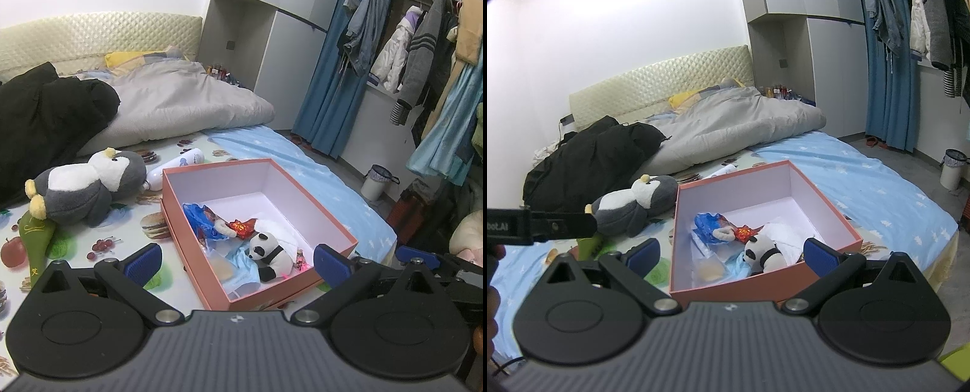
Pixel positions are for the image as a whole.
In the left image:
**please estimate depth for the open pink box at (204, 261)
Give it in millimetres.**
350 millimetres.

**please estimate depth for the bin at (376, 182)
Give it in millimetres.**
1895 millimetres.

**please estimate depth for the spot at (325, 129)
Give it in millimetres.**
2287 millimetres.

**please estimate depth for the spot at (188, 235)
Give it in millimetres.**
401 millimetres.

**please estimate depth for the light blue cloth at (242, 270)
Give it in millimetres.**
456 millimetres.

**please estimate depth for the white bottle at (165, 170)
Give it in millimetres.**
508 millimetres.

